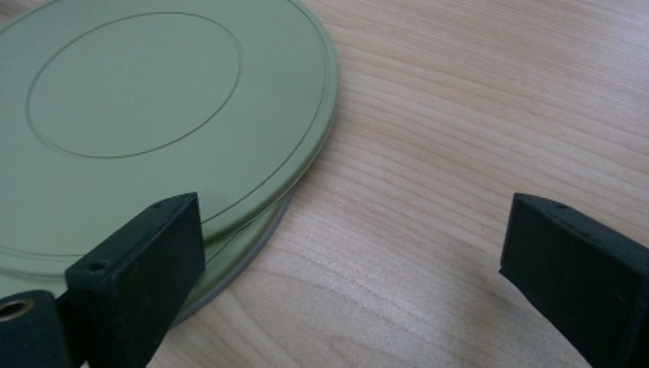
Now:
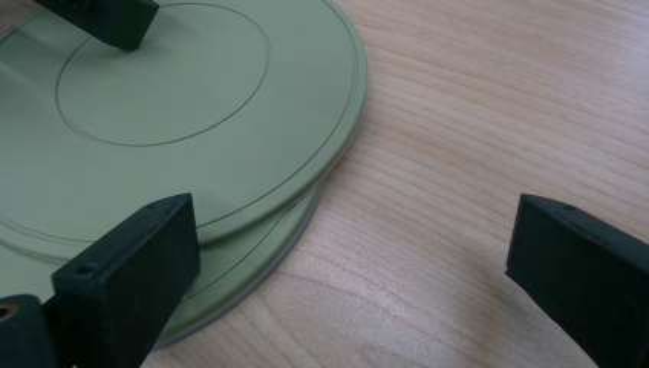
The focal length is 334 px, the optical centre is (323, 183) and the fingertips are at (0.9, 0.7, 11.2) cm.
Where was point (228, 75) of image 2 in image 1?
[200, 77]
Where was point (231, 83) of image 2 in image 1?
[203, 85]
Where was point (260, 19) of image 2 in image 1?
[233, 21]
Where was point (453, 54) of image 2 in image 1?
[425, 51]
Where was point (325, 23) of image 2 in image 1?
[295, 24]
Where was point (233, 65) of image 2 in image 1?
[205, 67]
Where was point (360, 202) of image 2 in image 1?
[331, 198]
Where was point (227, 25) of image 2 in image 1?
[197, 30]
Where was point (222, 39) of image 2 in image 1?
[195, 41]
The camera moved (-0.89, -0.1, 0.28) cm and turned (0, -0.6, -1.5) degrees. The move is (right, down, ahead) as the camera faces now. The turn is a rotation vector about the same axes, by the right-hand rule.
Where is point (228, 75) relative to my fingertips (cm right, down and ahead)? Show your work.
Match in image 1: (200, 77)
Lens distortion: small
Corrected for the turn = (200, 77) rotated by (0, 0.6, 1.5) degrees = (207, 74)
Disparity in x = 207 − 228 = -21 px
Pixels from centre = 207 − 323 = -116 px
Depth = (focal length × move right − pixels from centre × move ahead) / disparity = (334 × (-0.89) − (-116) × 0.28) / (-21) = (-297.26 − (-32.48)) / (-21) = -264.78 / (-21) = 12.6 cm
Right of the camera = (x − centre x) × depth / focal length = (228 − 323) × 12.6 / 334 = -3.6 cm
Down from the camera = (y − centre y) × depth / focal length = (75 − 183) × 12.6 / 334 = -4.1 cm
From the fingertips = (right, down, depth) − fingertips = (-3.6, -4.1, 12.6) − (0.9, 0.7, 11.2) = (-4.5, -4.8, 1.4) cm
Is that point where the fingertips would close? no
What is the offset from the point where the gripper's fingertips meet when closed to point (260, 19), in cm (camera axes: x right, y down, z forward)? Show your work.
Match in image 1: (233, 21)
Lens distortion: small
Corrected for the turn = (233, 21) rotated by (0, 0.6, 1.5) degrees = (241, 19)
Disparity in x = 241 − 260 = -19 px
Pixels from centre = 241 − 323 = -82 px
Depth = (focal length × move right − pixels from centre × move ahead) / disparity = (334 × (-0.89) − (-82) × 0.28) / (-19) = (-297.26 − (-22.96)) / (-19) = -274.3 / (-19) = 14.4 cm
Right of the camera = (x − centre x) × depth / focal length = (260 − 323) × 14.4 / 334 = -2.7 cm
Down from the camera = (y − centre y) × depth / focal length = (19 − 183) × 14.4 / 334 = -7.1 cm
From the fingertips = (right, down, depth) − fingertips = (-2.7, -7.1, 14.4) − (0.9, 0.7, 11.2) = (-3.6, -7.8, 3.2) cm
Is that point where the fingertips would close? no
